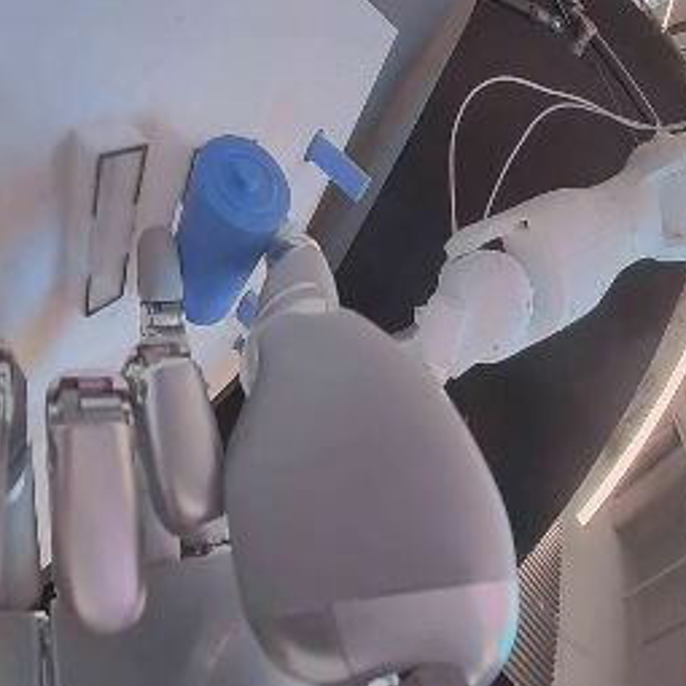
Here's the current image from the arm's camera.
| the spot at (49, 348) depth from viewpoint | 0.112 metres. |
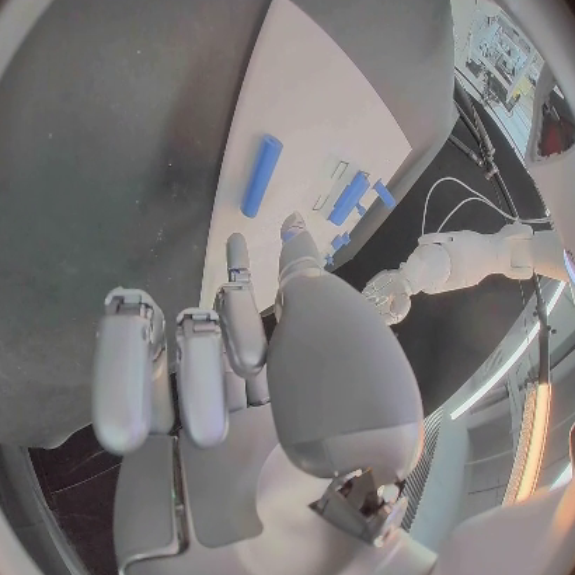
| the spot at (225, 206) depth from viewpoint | 0.134 metres. |
